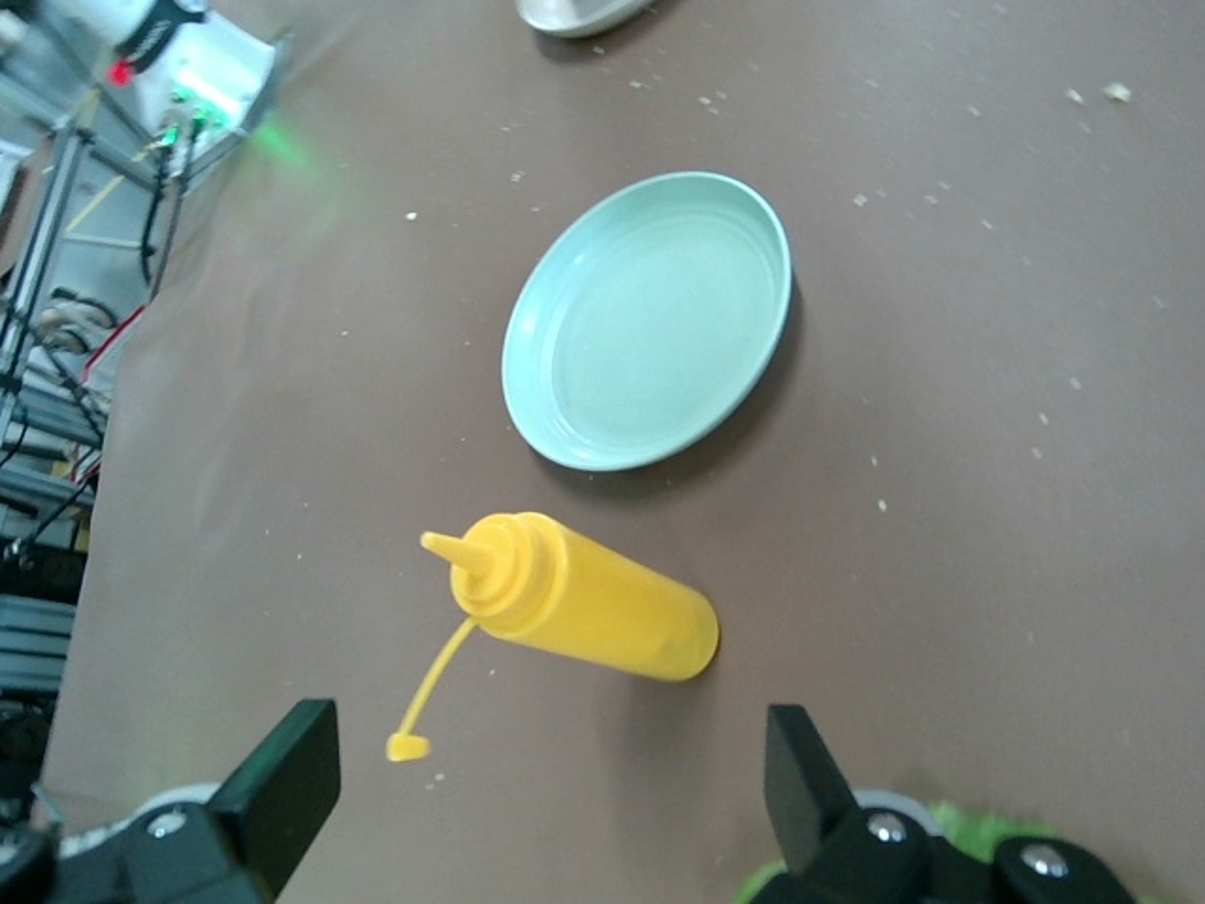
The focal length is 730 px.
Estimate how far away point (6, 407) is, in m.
1.356
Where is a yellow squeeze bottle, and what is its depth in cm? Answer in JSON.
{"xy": [546, 588], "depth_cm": 25.7}
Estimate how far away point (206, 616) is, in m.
0.619
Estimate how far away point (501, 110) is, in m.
0.646
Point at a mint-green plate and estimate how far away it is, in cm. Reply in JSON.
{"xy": [650, 315], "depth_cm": 45.5}
